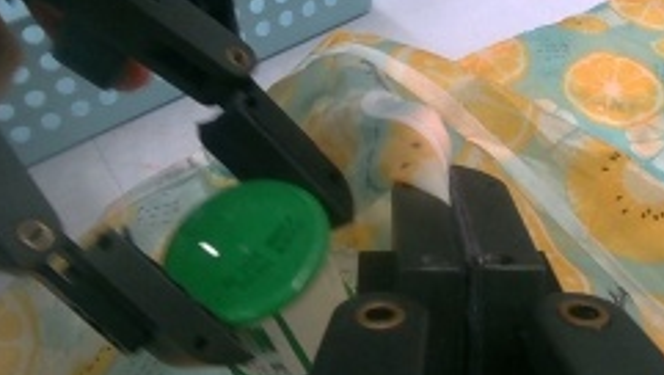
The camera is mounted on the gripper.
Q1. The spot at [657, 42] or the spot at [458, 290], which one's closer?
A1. The spot at [458, 290].

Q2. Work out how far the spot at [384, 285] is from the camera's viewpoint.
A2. Around 8.6 cm.

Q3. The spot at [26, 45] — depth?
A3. Around 27.6 cm.

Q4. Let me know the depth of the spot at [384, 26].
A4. Around 35.7 cm.

